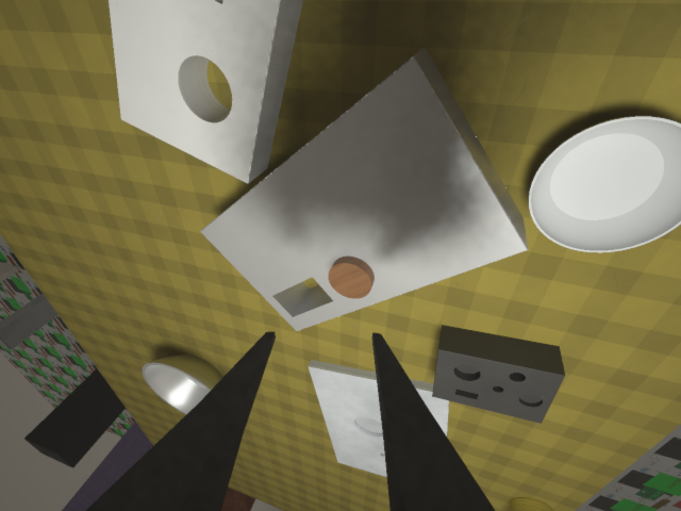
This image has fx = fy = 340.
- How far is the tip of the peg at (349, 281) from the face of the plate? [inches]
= 0.3
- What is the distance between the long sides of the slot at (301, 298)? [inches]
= 0.9
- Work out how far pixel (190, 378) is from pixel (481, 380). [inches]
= 15.4
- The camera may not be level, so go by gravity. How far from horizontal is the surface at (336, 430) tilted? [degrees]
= 0
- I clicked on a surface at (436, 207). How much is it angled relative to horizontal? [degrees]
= 0
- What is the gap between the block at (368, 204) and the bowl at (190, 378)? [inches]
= 7.5
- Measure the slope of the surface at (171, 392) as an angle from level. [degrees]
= 55
